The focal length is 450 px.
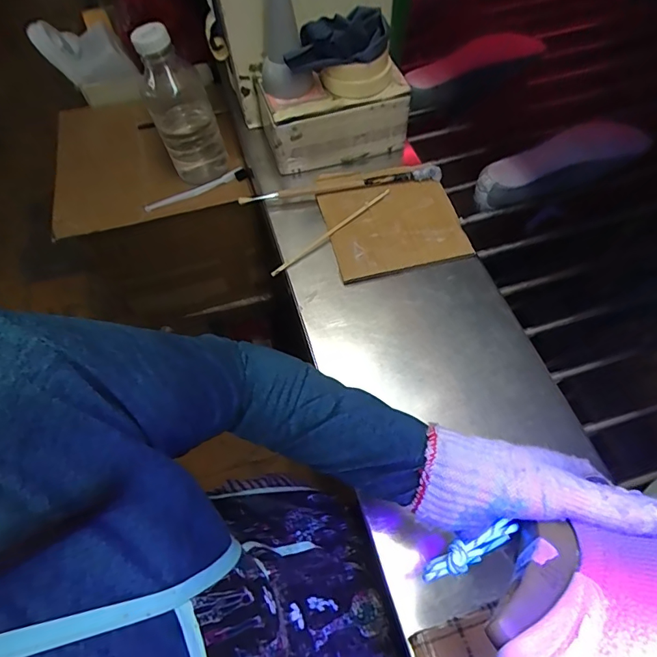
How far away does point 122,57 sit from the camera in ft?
2.762

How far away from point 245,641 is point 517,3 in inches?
49.22

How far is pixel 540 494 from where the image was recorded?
0.890 ft

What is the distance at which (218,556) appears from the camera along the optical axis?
0.239 m

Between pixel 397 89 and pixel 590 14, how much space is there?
79.1 cm

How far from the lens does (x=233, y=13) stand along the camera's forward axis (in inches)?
23.99

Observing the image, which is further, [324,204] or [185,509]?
[324,204]

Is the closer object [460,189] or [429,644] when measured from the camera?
[429,644]

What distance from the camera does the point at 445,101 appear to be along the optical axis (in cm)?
78.5

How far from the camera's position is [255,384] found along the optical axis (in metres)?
0.358

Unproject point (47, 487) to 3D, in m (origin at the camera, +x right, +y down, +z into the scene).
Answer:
(-0.099, 0.056, 0.159)

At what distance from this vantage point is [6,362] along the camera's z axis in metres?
0.163

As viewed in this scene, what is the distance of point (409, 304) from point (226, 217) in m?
0.391

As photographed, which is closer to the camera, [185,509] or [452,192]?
[185,509]

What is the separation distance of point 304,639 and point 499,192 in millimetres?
589

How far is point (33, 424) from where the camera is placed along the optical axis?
162 millimetres

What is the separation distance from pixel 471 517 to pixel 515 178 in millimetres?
523

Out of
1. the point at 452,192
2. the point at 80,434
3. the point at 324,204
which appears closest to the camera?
the point at 80,434

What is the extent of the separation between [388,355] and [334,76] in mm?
371

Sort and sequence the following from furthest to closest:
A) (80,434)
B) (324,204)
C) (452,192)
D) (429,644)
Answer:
1. (452,192)
2. (324,204)
3. (429,644)
4. (80,434)

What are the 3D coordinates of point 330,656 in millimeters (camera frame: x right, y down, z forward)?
(1, 271, 374)

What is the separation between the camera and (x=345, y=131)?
2.039 ft

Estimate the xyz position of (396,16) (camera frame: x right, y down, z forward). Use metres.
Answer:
(0.098, -0.451, 0.654)
